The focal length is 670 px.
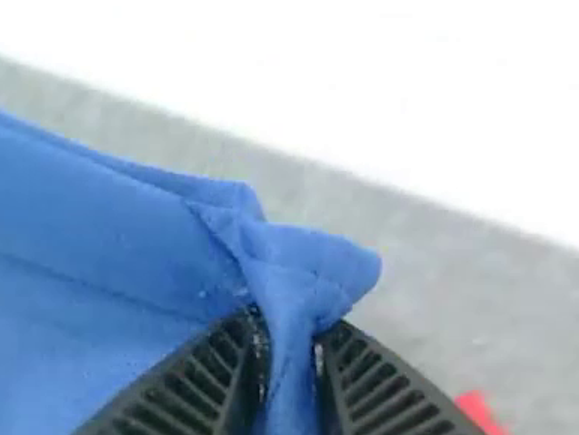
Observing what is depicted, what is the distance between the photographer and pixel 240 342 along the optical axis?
0.405 feet

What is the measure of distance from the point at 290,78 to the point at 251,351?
17.63 inches

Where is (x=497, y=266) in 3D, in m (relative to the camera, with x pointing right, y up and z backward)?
(0.181, -0.043, -0.578)

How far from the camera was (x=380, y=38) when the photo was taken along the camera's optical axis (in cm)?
51.3

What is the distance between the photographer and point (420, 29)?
50.4 cm

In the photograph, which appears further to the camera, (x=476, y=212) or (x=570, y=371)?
(x=476, y=212)

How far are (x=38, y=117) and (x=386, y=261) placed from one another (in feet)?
0.962

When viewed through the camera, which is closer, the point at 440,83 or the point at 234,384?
the point at 234,384

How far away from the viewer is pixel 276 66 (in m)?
0.542

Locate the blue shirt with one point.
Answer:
(45,285)

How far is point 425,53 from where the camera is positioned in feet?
1.699

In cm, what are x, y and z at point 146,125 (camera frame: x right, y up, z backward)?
(-11.6, 7.5, -56.4)

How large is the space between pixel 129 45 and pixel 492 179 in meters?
0.332

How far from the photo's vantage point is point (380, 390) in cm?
10.6

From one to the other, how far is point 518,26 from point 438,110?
0.092m

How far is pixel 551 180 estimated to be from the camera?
1.968ft

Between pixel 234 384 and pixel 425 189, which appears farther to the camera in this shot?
pixel 425 189

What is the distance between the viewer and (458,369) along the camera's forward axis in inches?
19.73
